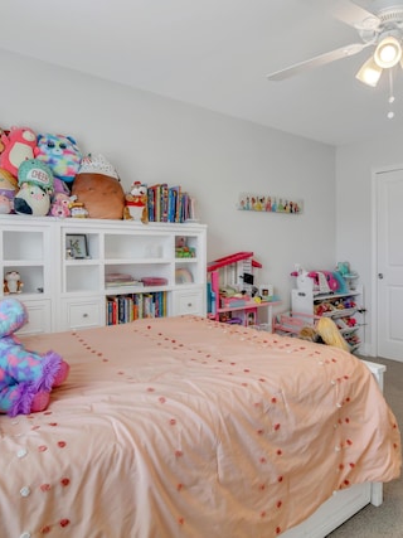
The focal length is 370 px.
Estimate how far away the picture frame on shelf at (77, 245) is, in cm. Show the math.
Edges: (77, 233), (77, 259)
True size ≈ 17.9 cm
Apparent size = 259 − 233 = 26 px
Distance from the camera = focal length × true size ÷ apparent size = 370 × 17.9 ÷ 26 = 254.7 cm
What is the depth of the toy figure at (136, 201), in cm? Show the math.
Edges: (136, 181), (136, 221)
True size ≈ 29.1 cm
Apparent size = 221 − 181 = 40 px
Distance from the camera = focal length × true size ÷ apparent size = 370 × 29.1 ÷ 40 = 269.2 cm
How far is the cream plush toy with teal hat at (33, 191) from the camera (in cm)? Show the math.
Edges: (34, 159), (34, 216)
True size ≈ 35.6 cm
Apparent size = 216 − 159 = 57 px
Distance from the camera = focal length × true size ÷ apparent size = 370 × 35.6 ÷ 57 = 231.1 cm
